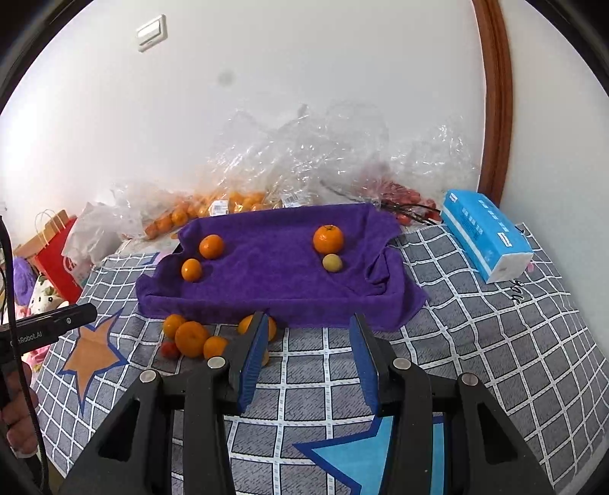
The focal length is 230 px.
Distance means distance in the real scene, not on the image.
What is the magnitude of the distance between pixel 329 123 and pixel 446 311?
0.934 feet

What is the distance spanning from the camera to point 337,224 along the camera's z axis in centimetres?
38.2

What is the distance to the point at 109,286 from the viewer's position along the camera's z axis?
347 mm

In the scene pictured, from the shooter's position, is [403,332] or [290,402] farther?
[403,332]

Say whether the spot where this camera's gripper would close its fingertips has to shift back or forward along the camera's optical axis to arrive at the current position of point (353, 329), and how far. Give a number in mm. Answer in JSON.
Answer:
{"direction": "back", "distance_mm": 22}

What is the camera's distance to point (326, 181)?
1.247 ft

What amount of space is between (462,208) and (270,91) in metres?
0.42

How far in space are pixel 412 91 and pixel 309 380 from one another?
552 millimetres

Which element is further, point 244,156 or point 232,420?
point 244,156

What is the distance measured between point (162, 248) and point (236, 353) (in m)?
0.44

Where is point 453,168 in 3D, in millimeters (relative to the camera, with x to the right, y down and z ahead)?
(287, -181, 377)

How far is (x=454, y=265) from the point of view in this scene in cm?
27.6

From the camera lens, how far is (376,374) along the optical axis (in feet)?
0.24

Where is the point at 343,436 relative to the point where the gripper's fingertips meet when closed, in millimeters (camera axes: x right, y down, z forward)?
(28, 110, 23)

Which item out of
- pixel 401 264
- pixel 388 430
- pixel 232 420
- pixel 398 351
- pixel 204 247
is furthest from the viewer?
pixel 204 247

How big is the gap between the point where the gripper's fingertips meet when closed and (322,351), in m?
0.12

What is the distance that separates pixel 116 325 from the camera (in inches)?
10.35

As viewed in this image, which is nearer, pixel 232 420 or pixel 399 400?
pixel 399 400

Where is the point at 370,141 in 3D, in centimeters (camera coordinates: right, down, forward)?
(9.2, -17.5, 31.0)

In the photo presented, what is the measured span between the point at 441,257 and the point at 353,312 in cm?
16.7

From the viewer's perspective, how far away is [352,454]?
13.7cm

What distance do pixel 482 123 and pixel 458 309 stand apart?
1.622ft

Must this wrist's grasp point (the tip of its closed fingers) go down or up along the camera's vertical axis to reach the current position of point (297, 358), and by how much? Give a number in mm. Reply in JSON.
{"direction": "down", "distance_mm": 64}

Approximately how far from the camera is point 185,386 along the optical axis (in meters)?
0.07

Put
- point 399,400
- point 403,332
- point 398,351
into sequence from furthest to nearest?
point 403,332 → point 398,351 → point 399,400

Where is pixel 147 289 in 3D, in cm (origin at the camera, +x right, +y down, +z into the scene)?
(-22.3, 4.2, 26.8)

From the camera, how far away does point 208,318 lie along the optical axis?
10.13 inches
